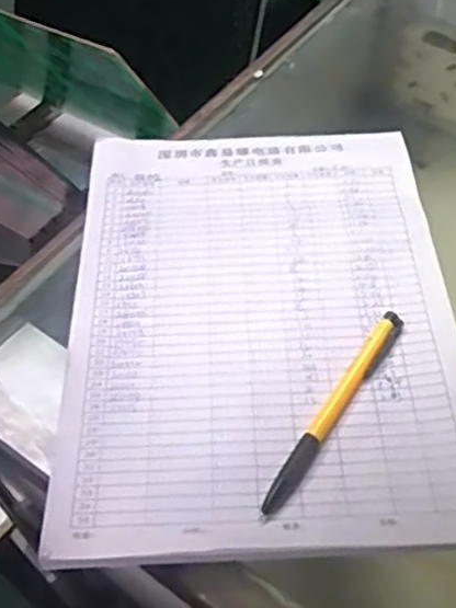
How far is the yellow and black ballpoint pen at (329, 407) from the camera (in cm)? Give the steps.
Edges: (397, 315), (263, 515)
Real size across the line of sight ≈ 12.5 cm
Size in the image = √((397 - 263)² + (515 - 315)²) = 241 px
Focal length ≈ 720 px
Depth = focal length × real size / size in the image = 720 × 12.5 / 241 = 37.3 cm
